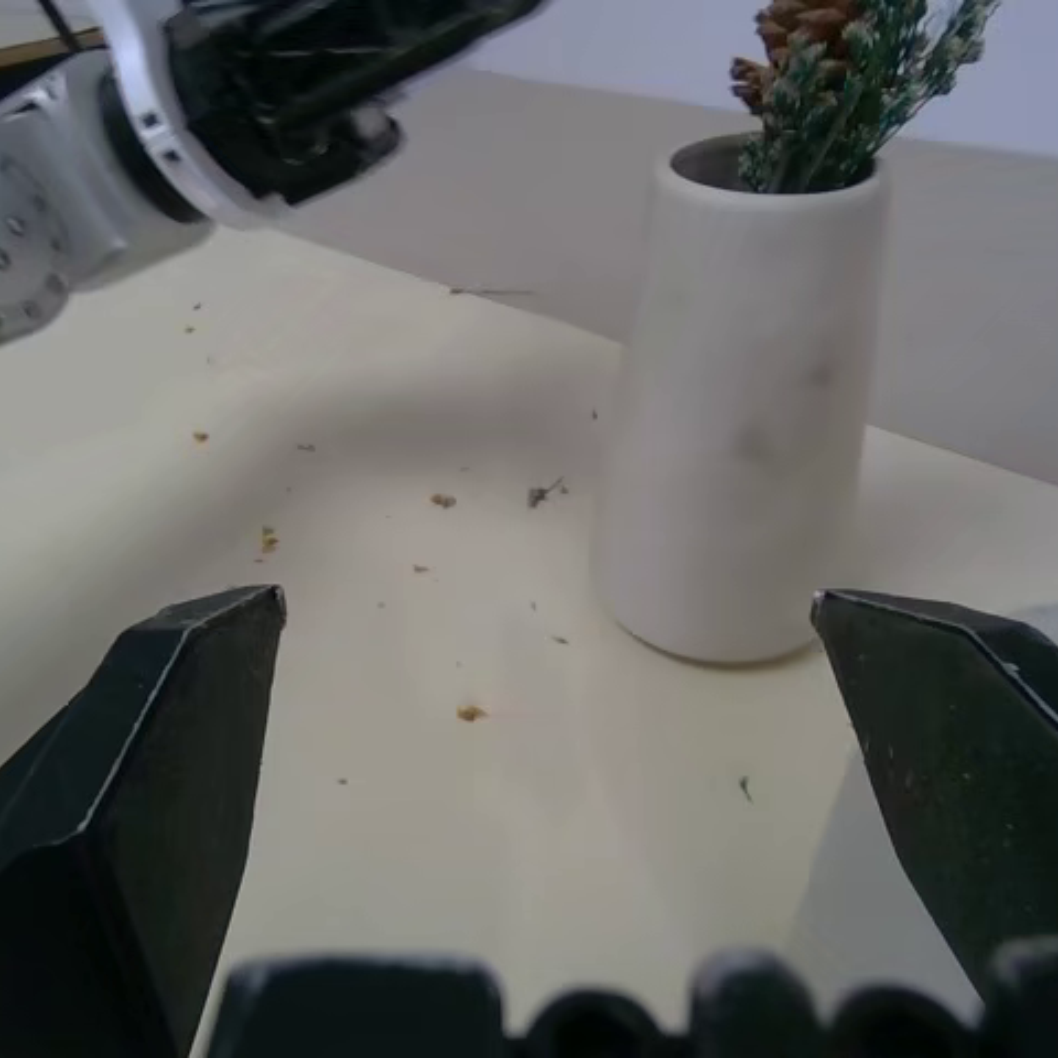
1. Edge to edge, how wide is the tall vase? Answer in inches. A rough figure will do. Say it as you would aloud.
Three inches.
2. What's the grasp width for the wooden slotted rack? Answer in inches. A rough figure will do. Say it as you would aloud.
Not in view.
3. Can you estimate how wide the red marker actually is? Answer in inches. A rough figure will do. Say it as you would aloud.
Not in frame.
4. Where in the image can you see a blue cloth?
Can't see any blue cloth.
